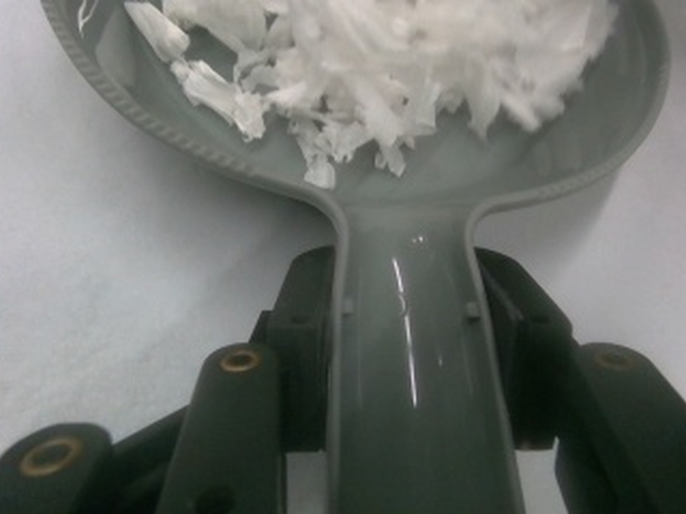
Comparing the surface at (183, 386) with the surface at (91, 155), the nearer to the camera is the surface at (183, 386).
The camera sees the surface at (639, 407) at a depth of 56 millimeters.
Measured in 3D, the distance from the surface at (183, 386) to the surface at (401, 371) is 59 millimeters.
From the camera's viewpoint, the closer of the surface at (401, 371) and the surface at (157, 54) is the surface at (401, 371).
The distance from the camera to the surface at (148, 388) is 107 millimeters.
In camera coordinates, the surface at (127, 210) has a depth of 124 millimeters.
